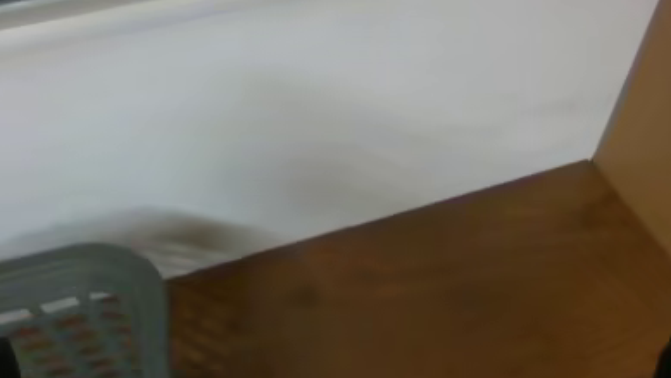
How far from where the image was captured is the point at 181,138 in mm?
576

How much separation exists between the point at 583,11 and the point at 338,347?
471 mm

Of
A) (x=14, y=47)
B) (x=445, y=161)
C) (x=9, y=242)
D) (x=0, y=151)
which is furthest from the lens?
(x=445, y=161)

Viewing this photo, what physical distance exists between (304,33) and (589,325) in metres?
0.469

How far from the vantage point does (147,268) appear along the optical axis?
0.415 metres

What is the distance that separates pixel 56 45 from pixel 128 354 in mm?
273

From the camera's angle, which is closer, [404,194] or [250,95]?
[250,95]

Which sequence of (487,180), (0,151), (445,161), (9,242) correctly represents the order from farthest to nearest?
1. (487,180)
2. (445,161)
3. (9,242)
4. (0,151)

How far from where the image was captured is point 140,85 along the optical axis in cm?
51.6

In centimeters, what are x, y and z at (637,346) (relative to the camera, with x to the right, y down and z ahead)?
(34.7, 18.1, 63.5)

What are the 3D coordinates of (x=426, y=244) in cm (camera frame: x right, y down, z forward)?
(12.2, 7.3, 74.6)

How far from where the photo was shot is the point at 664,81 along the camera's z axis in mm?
652

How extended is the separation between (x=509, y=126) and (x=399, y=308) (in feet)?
0.889

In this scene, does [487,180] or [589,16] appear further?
[487,180]

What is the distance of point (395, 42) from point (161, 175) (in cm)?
28.5

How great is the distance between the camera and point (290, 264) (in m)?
0.740

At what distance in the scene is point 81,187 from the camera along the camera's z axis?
22.99 inches

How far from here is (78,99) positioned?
1.666ft

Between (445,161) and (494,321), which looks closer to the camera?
(494,321)

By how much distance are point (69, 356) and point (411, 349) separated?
0.360m

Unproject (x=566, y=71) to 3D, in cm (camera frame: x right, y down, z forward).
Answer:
(28.1, -14.3, 67.1)

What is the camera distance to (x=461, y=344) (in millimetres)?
652

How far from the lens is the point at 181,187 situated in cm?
62.6
